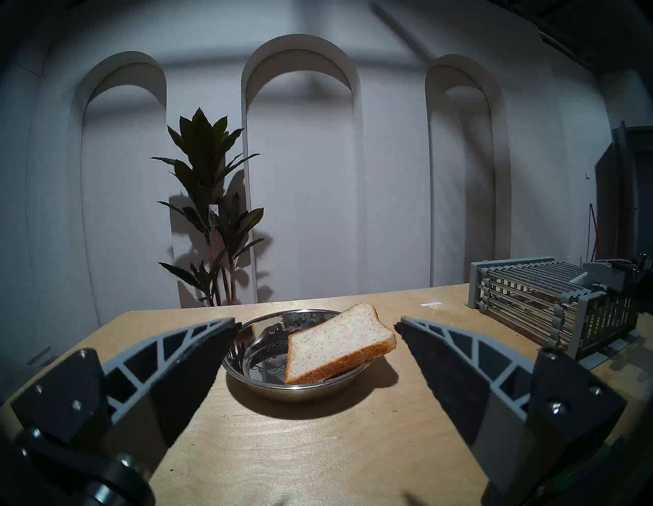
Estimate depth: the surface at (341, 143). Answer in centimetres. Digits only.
181
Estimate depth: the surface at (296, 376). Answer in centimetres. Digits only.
26
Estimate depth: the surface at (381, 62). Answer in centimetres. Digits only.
159
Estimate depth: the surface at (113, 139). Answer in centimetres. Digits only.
154
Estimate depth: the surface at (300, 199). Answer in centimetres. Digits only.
181
